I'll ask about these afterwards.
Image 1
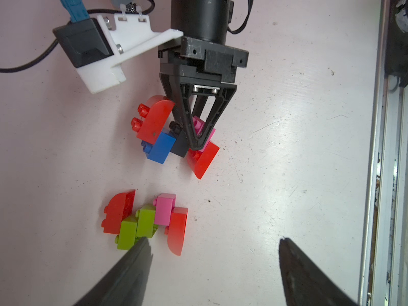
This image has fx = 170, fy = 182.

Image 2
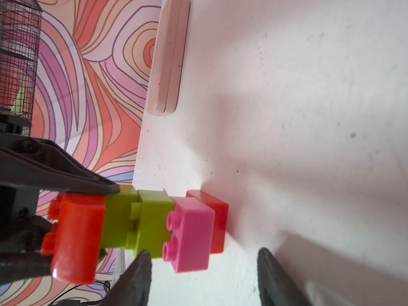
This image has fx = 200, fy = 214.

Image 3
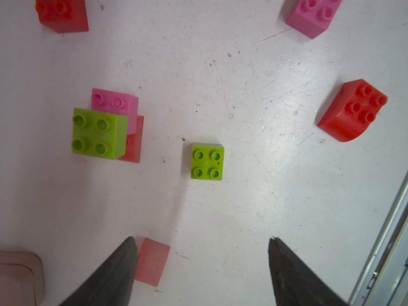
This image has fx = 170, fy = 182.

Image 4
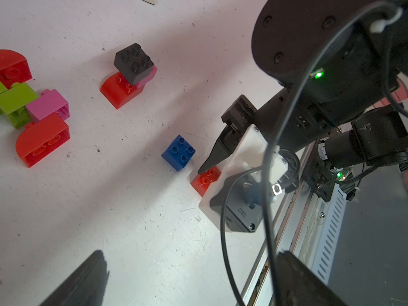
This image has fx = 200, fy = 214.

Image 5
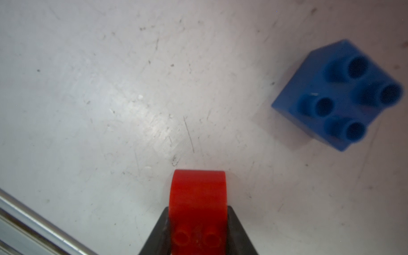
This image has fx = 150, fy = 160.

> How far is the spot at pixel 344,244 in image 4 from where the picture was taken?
Maybe 40.3 cm.
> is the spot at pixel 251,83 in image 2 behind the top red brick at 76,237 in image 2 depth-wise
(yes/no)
yes
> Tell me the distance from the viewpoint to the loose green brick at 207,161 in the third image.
Estimated at 16.6 cm.
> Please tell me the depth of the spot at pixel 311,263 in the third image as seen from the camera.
The camera is 20.9 cm from the spot at pixel 311,263 in the third image.
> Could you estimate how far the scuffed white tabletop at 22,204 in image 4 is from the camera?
About 18.2 cm from the camera.
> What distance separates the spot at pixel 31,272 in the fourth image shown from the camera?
I'd estimate 17.2 cm.
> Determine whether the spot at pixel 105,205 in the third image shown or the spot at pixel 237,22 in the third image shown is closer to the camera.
The spot at pixel 237,22 in the third image shown is the nearer one.
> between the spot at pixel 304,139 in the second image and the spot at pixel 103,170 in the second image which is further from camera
The spot at pixel 103,170 in the second image is further away.
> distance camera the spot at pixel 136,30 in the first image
About 14.0 cm.
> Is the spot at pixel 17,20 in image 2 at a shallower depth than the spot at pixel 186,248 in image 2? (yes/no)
no
